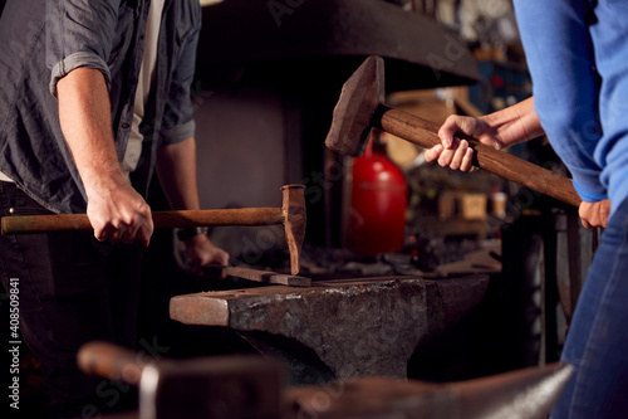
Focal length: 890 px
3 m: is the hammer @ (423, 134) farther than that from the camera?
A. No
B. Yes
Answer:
A
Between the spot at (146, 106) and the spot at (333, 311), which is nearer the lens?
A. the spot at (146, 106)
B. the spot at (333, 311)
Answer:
B
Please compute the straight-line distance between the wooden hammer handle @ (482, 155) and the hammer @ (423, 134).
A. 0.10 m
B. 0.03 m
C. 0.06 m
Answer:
A
